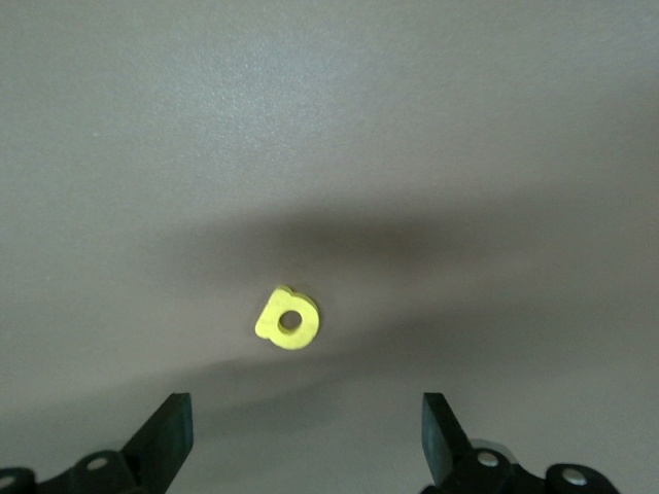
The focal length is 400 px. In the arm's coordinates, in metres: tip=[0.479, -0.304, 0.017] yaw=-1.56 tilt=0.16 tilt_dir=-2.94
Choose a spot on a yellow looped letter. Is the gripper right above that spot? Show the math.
Yellow looped letter: at (286, 318)
Going straight down, the gripper lands at: (309, 370)
Offset right in the image ≈ -0.009 m
Offset up in the image ≈ 0.027 m
Image right, in the arm's axes = (cos(yaw), sin(yaw)) = (cos(-1.56), sin(-1.56)) = (0.011, -1.000)
Image up, in the arm's axes = (-sin(yaw), cos(yaw)) = (1.000, 0.011)
Move = offset right × image right + offset up × image up = -0.009 × (0.011, -1.000) + 0.027 × (1.000, 0.011) = (0.027, 0.009) m
New position = tip + move = (0.479, -0.304) + (0.027, 0.009) = (0.506, -0.295) m
Distance to move = √(0.027² + 0.009²) = 0.028 m
Lined up (within 0.02 m)? 0.028 ≥ 0.02, so no
